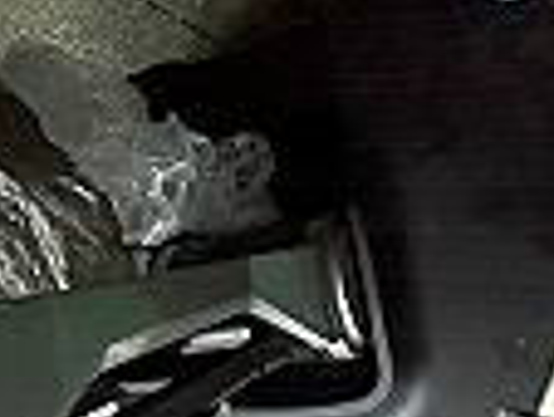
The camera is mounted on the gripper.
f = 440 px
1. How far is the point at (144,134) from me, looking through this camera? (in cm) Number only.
36.2
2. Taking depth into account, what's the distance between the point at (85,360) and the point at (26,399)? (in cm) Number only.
2.3
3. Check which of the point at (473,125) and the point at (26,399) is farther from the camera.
point at (473,125)
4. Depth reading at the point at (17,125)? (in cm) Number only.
34.8
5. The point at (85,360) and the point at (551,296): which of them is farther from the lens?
point at (551,296)
